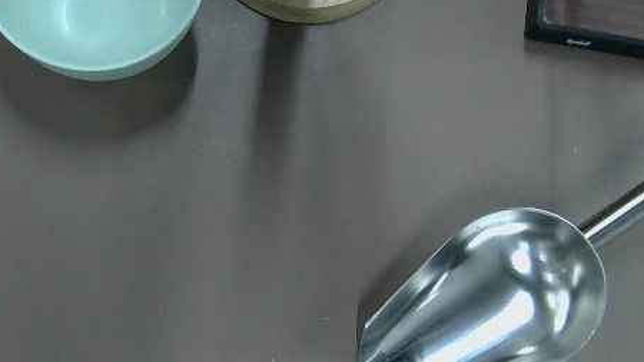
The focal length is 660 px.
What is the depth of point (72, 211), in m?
0.422
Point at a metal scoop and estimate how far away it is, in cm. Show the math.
Pixel: (505, 299)
Edge pixels: (507, 210), (572, 355)
Size in the image = sqrt((572 - 507)^2 + (355 - 210)^2) = 159 px
Real size ≈ 9.3 cm
Distance = focal length * real size / size in the image = 660 * 9.3 / 159 = 38.6 cm
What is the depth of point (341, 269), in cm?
42.5
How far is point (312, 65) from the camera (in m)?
0.443
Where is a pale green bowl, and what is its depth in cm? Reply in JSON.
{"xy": [96, 2], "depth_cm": 42.9}
